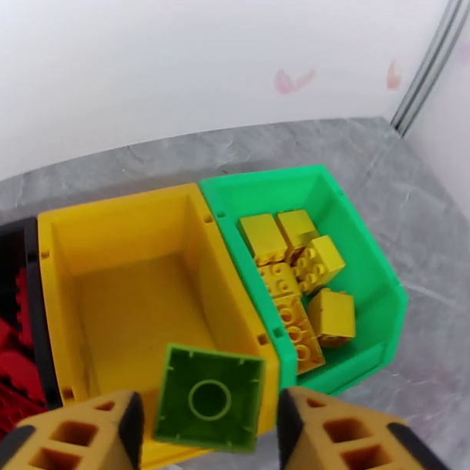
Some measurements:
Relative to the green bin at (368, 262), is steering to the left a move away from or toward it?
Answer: Away from
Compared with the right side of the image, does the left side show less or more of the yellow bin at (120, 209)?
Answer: More
